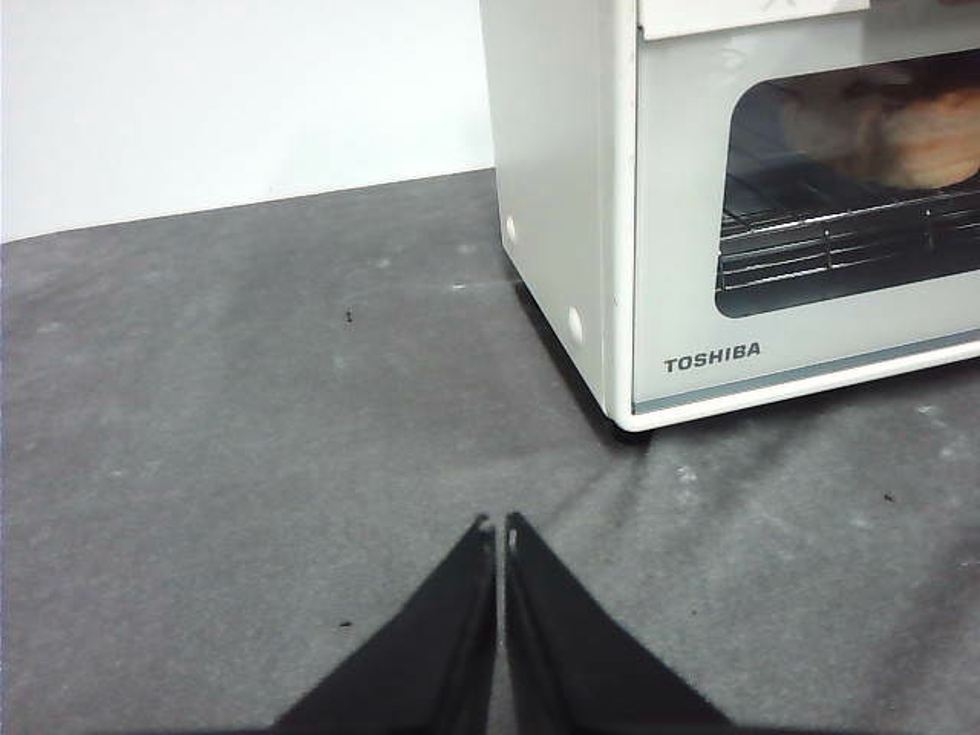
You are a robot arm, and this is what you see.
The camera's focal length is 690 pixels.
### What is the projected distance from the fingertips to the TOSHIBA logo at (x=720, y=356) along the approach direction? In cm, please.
15.1 centimetres

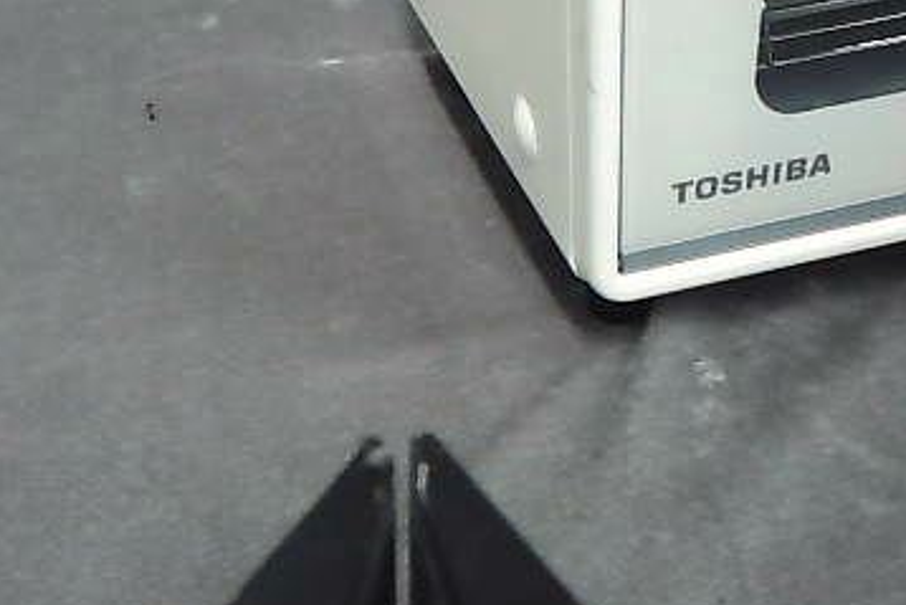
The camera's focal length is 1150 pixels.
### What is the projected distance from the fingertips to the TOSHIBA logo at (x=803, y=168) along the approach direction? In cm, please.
15.3 centimetres

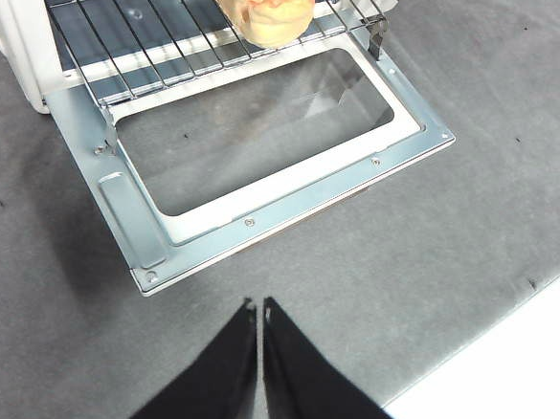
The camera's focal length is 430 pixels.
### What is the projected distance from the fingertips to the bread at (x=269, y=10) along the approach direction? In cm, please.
20.2 centimetres

